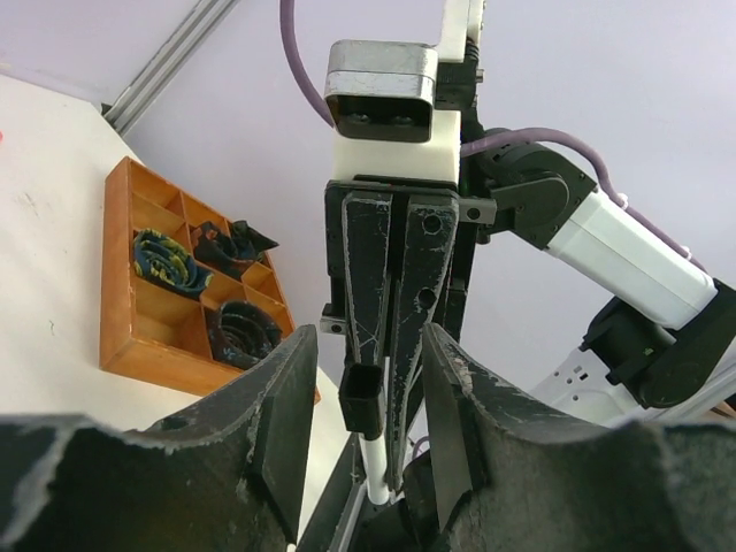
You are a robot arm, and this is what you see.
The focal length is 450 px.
Quick one: depth of the black cap at pixel [362, 397]?
Roughly 138 mm from the viewpoint.

in the picture how much farther away the spot at [75, 389] is than the spot at [562, 188]
My estimate is 90 mm.

The spot at [464, 413] nearer to the lens than the spot at [214, 33]?
Yes.

Compute the depth of the spot at [244, 186] in camera coordinates.
Maybe 804 mm.

Say the depth of the spot at [115, 500].
38 mm from the camera.

